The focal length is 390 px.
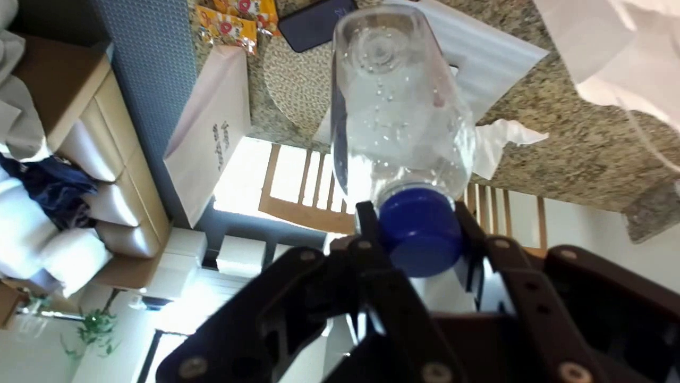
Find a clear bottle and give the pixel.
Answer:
(398,101)

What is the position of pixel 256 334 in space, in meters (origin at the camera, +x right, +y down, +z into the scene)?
(-0.020, 0.032, 0.089)

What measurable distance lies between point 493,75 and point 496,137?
0.516ft

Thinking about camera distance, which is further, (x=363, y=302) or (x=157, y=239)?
(x=157, y=239)

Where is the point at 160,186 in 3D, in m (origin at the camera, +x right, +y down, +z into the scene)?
(-1.436, -0.047, 3.076)

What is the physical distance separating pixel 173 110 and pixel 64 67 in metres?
0.62

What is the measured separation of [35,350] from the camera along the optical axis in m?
3.09

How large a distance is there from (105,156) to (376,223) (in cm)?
238.5

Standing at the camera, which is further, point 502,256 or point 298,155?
point 298,155

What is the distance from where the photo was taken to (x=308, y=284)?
0.365 feet

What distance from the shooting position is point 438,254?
0.14m

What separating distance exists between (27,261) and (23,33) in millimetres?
1335

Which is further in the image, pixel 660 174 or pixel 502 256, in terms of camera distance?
pixel 660 174

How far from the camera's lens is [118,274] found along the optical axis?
122.04 inches

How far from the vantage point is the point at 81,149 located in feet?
6.55

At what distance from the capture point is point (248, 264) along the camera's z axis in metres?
3.79

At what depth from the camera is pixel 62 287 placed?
8.693 feet

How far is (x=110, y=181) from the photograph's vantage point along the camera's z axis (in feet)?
7.48
